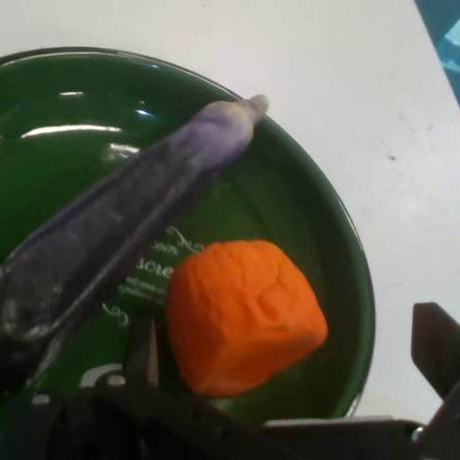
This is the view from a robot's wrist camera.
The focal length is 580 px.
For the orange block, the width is 63 millimetres.
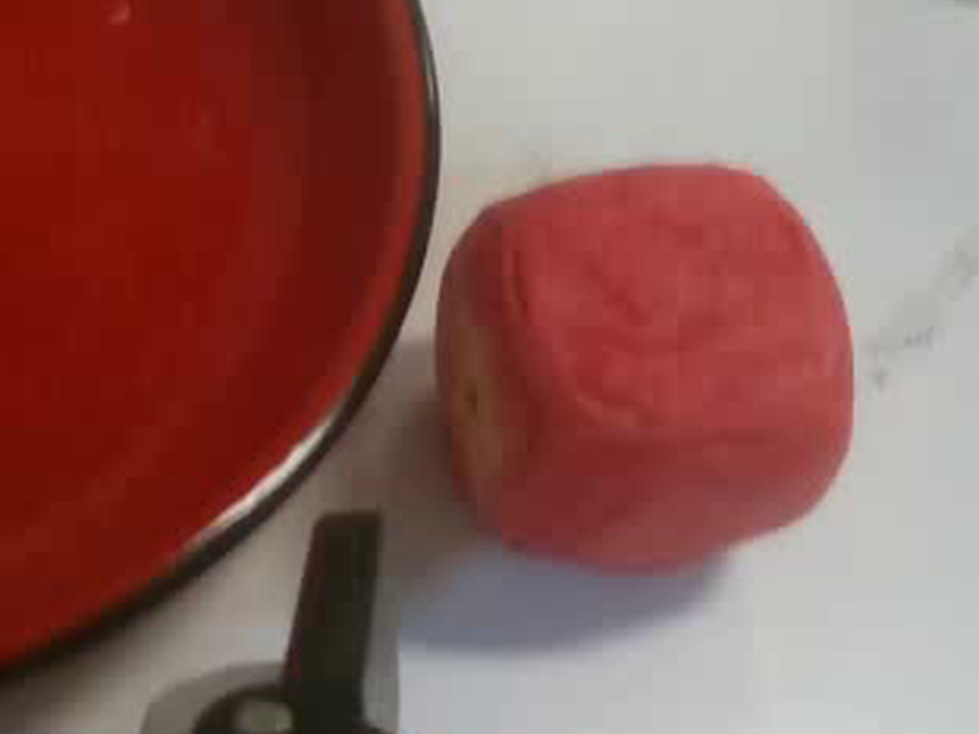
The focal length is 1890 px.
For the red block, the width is 70 millimetres.
